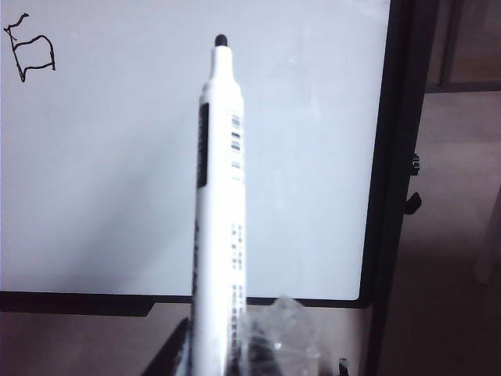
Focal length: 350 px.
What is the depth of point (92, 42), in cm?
35.2
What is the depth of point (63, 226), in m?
0.49
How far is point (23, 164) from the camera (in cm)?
44.2
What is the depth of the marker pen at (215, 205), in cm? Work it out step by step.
Physical size ≈ 1.5 cm
Edges: (197, 204), (246, 207)
Size in the image = √((246 - 197)² + (207 - 204)²) = 49 px
Depth = focal length × physical size / size in the image = 350 × 1.5 / 49 = 10.7 cm
